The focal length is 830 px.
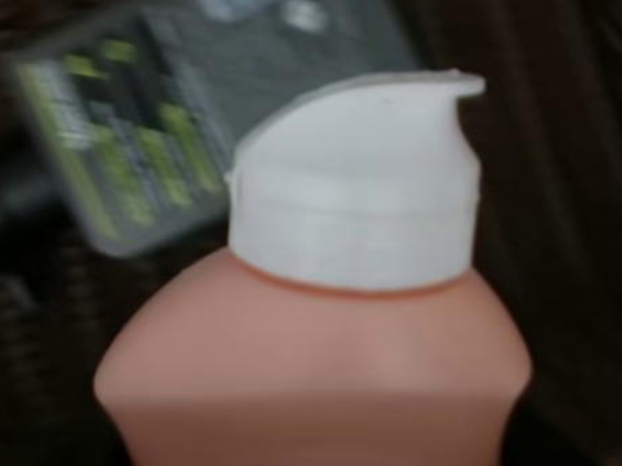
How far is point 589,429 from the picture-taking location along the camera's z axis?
0.657 ft

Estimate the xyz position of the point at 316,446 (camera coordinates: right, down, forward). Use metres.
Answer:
(0.001, 0.023, 0.088)

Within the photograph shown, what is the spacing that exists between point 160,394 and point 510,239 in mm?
181

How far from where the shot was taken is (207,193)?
0.219 meters

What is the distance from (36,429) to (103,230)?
0.275ft

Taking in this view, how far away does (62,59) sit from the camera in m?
0.219

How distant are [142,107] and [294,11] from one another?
47 mm

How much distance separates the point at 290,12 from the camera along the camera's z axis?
215mm

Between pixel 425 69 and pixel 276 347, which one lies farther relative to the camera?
pixel 425 69

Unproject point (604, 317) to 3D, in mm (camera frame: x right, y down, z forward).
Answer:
(88, 25, 253)

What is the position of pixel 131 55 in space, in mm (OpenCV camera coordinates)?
(-47, -47, 217)

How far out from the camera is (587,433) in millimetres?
198

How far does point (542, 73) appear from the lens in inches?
9.93

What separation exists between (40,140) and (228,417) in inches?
5.99

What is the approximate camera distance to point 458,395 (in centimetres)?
8.9

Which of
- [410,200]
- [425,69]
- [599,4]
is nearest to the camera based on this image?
[410,200]

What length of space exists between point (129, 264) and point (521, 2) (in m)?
0.144

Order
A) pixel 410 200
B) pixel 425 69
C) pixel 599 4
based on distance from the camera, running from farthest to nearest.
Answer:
pixel 599 4, pixel 425 69, pixel 410 200

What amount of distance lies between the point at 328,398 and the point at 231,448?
13 millimetres

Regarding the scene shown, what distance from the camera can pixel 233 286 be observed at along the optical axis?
3.69 inches

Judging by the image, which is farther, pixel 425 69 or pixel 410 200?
pixel 425 69

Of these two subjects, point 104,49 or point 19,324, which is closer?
point 104,49

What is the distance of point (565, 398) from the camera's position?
0.219 m
